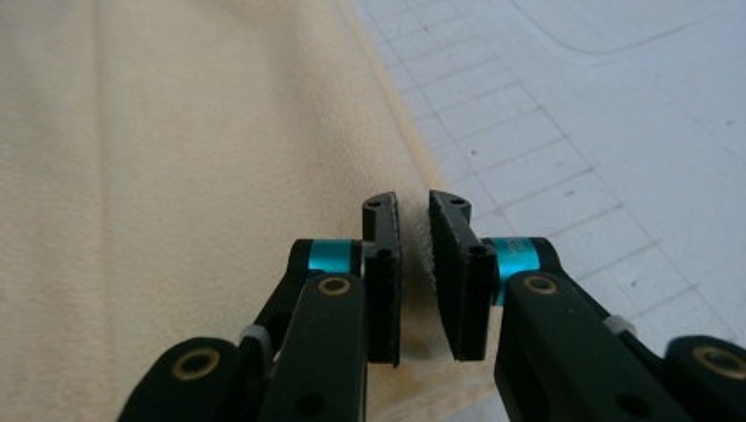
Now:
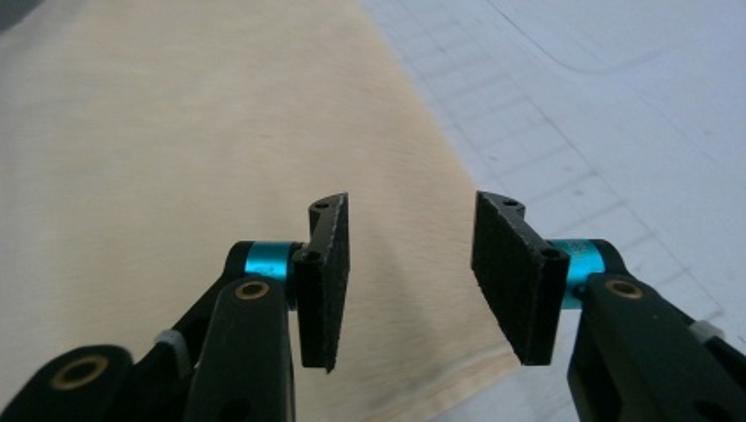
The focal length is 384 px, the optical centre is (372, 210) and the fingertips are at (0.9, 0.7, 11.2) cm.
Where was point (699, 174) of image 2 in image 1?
[715, 172]
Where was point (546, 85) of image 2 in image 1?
[542, 68]
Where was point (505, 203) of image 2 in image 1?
[452, 201]
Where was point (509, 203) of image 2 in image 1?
[456, 201]
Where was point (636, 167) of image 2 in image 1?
[640, 163]
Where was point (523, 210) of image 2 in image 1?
[469, 208]
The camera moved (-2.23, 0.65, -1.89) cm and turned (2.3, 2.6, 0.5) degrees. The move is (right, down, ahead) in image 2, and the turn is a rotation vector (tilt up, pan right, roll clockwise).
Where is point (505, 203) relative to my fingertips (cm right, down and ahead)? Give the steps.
Same point in image 1: (452, 201)
Lens distortion: small
Corrected for the turn = (452, 201) rotated by (-2.3, -2.6, -0.5) degrees = (434, 216)
Shift in x = 434 - 505 = -71 px
Pixels from centre = 434 - 372 = 62 px
Depth = (focal length * move right - pixels from centre * move ahead) / shift = (384 * (-2.23) - 62 * (-1.89)) / (-71) = (-856.32 - (-117.18)) / (-71) = -739.14 / (-71) = 10.4 cm
Right of the camera = (x - centre x) * depth / focal length = (505 - 372) * 10.4 / 384 = 3.6 cm
Down from the camera = (y - centre y) * depth / focal length = (203 - 210) * 10.4 / 384 = -0.2 cm
Offset = (right, down, depth) - fingertips = (3.6, -0.2, 10.4) - (0.9, 0.7, 11.2) = (2.7, -0.9, -0.8) cm
Between the fingers? maybe
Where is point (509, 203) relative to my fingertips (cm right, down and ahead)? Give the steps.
Same point in image 1: (456, 201)
Lens distortion: small
Corrected for the turn = (456, 201) rotated by (-2.3, -2.6, -0.5) degrees = (438, 216)
Shift in x = 438 - 509 = -71 px
Pixels from centre = 438 - 372 = 66 px
Depth = (focal length * move right - pixels from centre * move ahead) / shift = (384 * (-2.23) - 66 * (-1.89)) / (-71) = (-856.32 - (-124.74)) / (-71) = -731.58 / (-71) = 10.3 cm
Right of the camera = (x - centre x) * depth / focal length = (509 - 372) * 10.3 / 384 = 3.7 cm
Down from the camera = (y - centre y) * depth / focal length = (203 - 210) * 10.3 / 384 = -0.2 cm
Offset = (right, down, depth) - fingertips = (3.7, -0.2, 10.3) - (0.9, 0.7, 11.2) = (2.8, -0.9, -0.9) cm
Between the fingers? maybe
